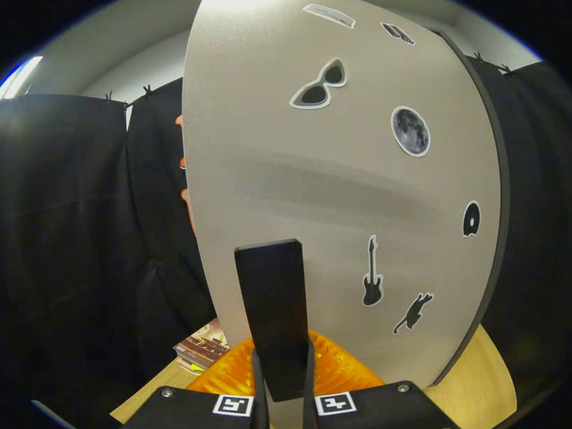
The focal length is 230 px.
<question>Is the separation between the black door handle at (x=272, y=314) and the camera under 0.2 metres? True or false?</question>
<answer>true</answer>
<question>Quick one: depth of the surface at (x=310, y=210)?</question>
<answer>0.146 metres</answer>
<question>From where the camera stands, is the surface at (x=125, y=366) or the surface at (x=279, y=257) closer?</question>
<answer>the surface at (x=279, y=257)</answer>
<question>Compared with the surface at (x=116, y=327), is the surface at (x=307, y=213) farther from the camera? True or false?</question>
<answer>false</answer>
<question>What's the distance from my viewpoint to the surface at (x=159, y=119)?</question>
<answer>0.818 metres</answer>
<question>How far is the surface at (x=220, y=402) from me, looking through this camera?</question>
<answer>0.058 metres</answer>
